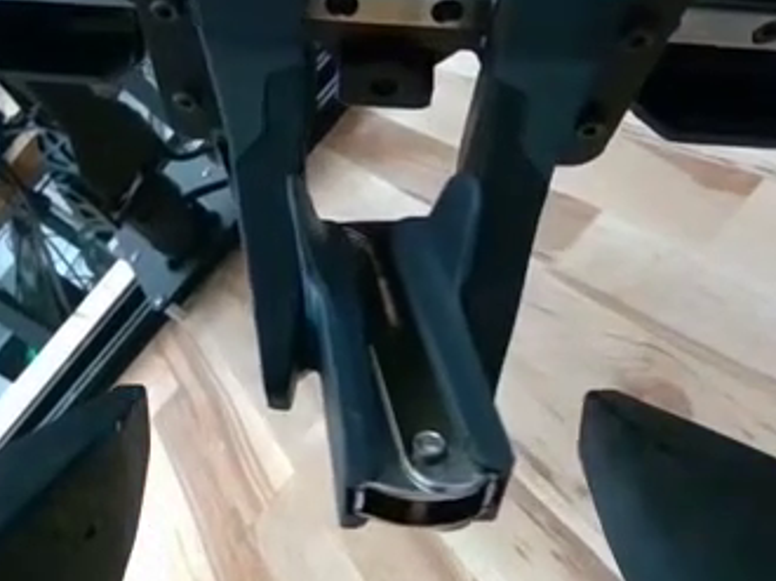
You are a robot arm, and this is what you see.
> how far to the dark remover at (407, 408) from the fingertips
1.3 centimeters.
